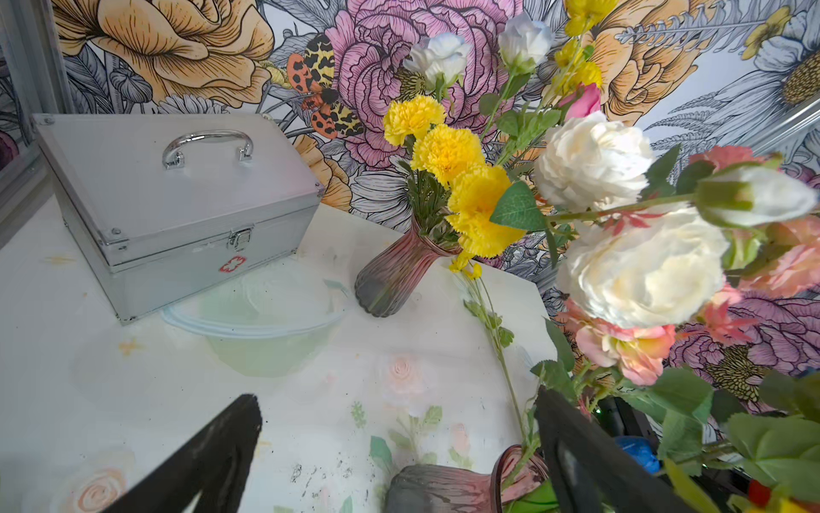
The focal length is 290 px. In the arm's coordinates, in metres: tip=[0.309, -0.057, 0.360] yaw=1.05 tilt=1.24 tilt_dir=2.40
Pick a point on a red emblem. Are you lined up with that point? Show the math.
Red emblem: pixel (237, 260)
Where the gripper would land, going straight down: (236, 483)
Gap right in the image ≈ -0.084 m
Gap up in the image ≈ 0.231 m
Image right, in the arm's axes = (cos(yaw), sin(yaw)) = (cos(1.05), sin(1.05)) = (0.498, 0.867)
Image up, in the arm's axes = (-sin(yaw), cos(yaw)) = (-0.867, 0.498)
Move = gap right * image right + gap up * image up = -0.084 * (0.498, 0.867) + 0.231 * (-0.867, 0.498) = (-0.242, 0.042) m
New position = tip + move = (0.309, -0.057) + (-0.242, 0.042) = (0.067, -0.015) m
Length of the move = sqrt((-0.242)^2 + 0.042^2) = 0.246 m
Lined up (within 0.02 m)? 0.246 >= 0.02, so no
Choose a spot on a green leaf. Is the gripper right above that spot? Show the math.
Green leaf: pixel (516, 212)
Where the gripper would land, going straight down: (236, 483)
Gap right in the image ≈ 0.083 m
Gap up in the image ≈ 0.120 m
Image right, in the arm's axes = (cos(yaw), sin(yaw)) = (cos(1.05), sin(1.05)) = (0.498, 0.867)
Image up, in the arm's axes = (-sin(yaw), cos(yaw)) = (-0.867, 0.498)
Move = gap right * image right + gap up * image up = 0.083 * (0.498, 0.867) + 0.120 * (-0.867, 0.498) = (-0.063, 0.132) m
New position = tip + move = (0.309, -0.057) + (-0.063, 0.132) = (0.246, 0.075) m
Length of the move = sqrt((-0.063)^2 + 0.132^2) = 0.146 m
Lined up (within 0.02 m)? 0.146 >= 0.02, so no
